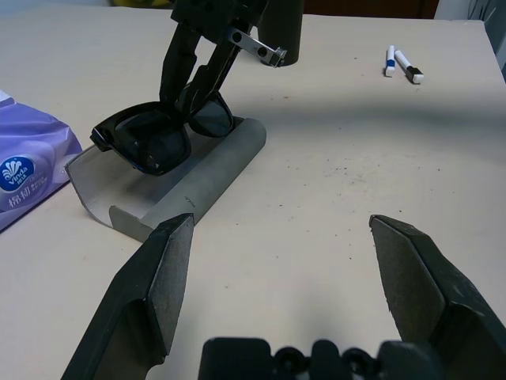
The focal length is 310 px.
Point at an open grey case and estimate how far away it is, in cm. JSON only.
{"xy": [190, 177], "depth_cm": 24.0}
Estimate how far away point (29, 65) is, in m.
0.54
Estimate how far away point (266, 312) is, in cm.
17.7
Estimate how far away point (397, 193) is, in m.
0.24
